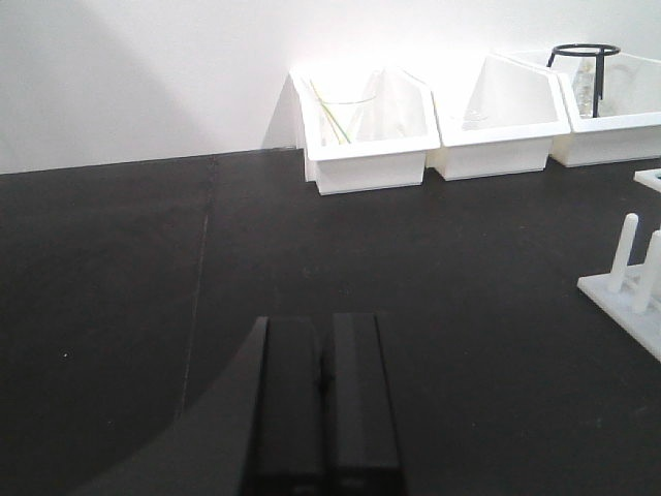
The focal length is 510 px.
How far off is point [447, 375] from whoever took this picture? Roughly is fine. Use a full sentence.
The distance from the camera to point [447, 375] comes out to 14 inches.

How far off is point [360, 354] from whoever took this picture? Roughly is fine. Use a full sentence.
The distance from the camera to point [360, 354] comes out to 4 inches.

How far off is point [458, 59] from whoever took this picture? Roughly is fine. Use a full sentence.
The distance from the camera to point [458, 59] comes out to 31 inches.

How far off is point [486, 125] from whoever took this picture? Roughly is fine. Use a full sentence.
The distance from the camera to point [486, 125] comes out to 31 inches.

